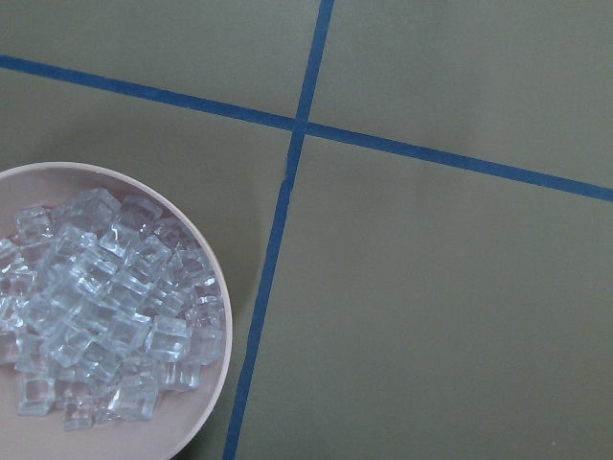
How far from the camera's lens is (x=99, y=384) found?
312 millimetres

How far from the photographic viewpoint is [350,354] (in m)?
0.37

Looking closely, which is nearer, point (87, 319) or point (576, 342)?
point (87, 319)

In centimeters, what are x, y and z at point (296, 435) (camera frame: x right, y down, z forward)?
(-0.9, 17.2, 36.9)

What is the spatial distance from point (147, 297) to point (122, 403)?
8.2cm

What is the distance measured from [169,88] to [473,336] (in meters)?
0.32

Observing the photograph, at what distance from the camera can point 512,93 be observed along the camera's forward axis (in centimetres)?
35.6

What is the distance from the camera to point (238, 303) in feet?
1.19

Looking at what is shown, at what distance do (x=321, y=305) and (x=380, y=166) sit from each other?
0.12 metres

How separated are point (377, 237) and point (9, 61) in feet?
1.07

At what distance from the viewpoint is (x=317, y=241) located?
36.0 centimetres

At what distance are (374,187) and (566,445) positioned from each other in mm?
273

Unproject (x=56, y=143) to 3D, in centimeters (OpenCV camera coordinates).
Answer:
(-20.0, -6.8, 35.3)

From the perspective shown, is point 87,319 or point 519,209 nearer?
point 87,319

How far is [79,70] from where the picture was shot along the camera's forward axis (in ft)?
1.15

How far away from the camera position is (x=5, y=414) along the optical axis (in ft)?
1.02

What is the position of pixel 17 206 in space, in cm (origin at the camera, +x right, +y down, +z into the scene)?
(-19.5, -1.5, 29.7)

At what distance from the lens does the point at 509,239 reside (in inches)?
14.27

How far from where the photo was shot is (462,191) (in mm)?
360

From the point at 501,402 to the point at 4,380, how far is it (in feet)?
1.26

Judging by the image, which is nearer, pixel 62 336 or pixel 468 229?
pixel 62 336
